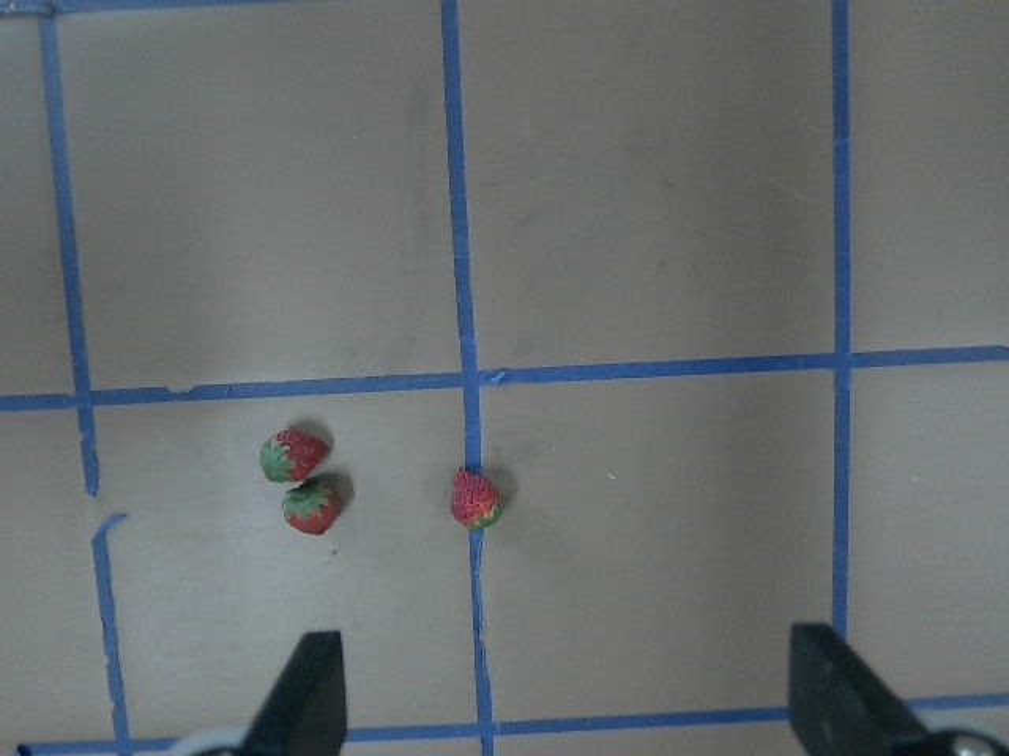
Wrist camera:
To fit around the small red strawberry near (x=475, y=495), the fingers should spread 28 millimetres.
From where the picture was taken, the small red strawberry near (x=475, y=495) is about 448 millimetres away.
